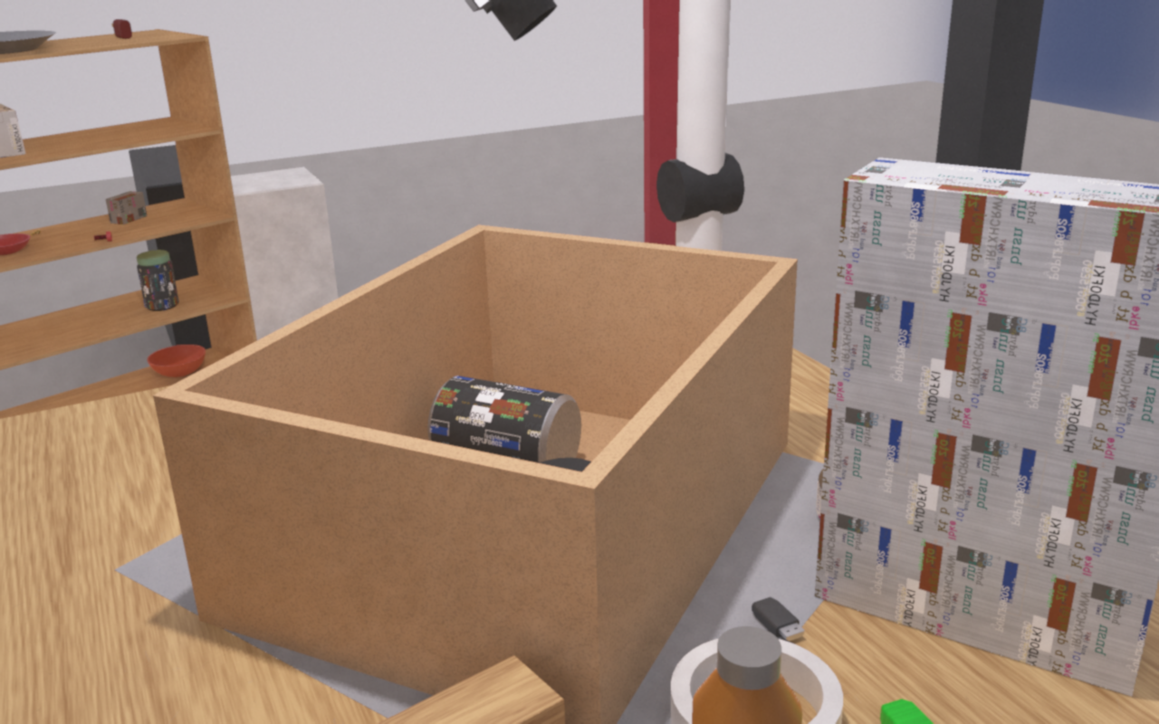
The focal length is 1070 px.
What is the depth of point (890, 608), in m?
0.703
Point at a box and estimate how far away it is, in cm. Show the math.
Pixel: (997, 413)
Opposite edges: (982, 648), (1015, 171)
Size in the image = √((1015 - 982)² + (648 - 171)²) = 478 px
Real size ≈ 29.7 cm
Depth = focal length × real size / size in the image = 1070 × 29.7 / 478 = 66.5 cm
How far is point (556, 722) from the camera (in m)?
0.559
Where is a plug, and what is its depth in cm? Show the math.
Pixel: (777, 618)
Opposite edges: (759, 600), (796, 637)
Size in the image = √((796 - 759)² + (637 - 600)²) = 52 px
Real size ≈ 3.5 cm
Depth = focal length × real size / size in the image = 1070 × 3.5 / 52 = 72.0 cm
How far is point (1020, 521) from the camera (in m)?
0.632
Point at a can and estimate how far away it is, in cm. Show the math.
Pixel: (505, 420)
Opposite edges: (431, 407), (581, 433)
Size in the image = √((581 - 431)² + (433 - 407)²) = 152 px
Real size ≈ 12.5 cm
Depth = focal length × real size / size in the image = 1070 × 12.5 / 152 = 88.0 cm
